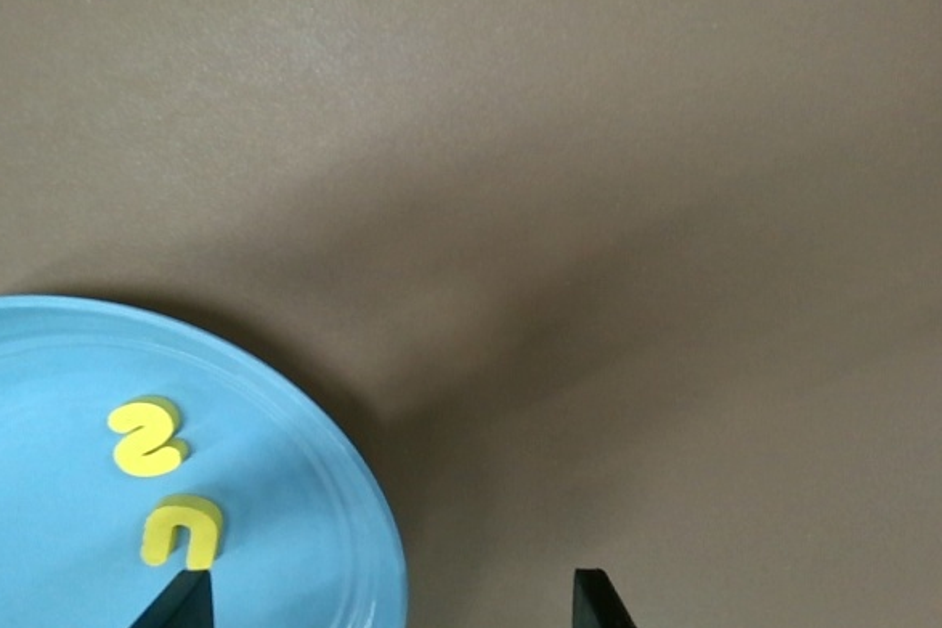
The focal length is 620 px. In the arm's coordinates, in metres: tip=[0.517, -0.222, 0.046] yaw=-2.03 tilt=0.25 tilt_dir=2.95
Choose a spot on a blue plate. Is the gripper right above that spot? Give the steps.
Blue plate: pixel (31, 570)
Going straight down, the gripper lands at: (393, 525)
Offset right in the picture ≈ -0.123 m
Offset up in the picture ≈ -0.022 m
Picture right, in the arm's axes = (cos(yaw), sin(yaw)) = (cos(-2.03), sin(-2.03)) = (-0.443, -0.896)
Picture up, in the arm's axes = (-sin(yaw), cos(yaw)) = (0.896, -0.443)
Move = offset right × picture right + offset up × picture up = -0.123 × (-0.443, -0.896) + (-0.022) × (0.896, -0.443) = (0.035, 0.120) m
Target = tip + move = (0.517, -0.222) + (0.035, 0.120) = (0.552, -0.102) m
Distance to move = √(0.035² + 0.120²) = 0.125 m
Lined up (within 0.02 m)? 0.125 ≥ 0.02, so no
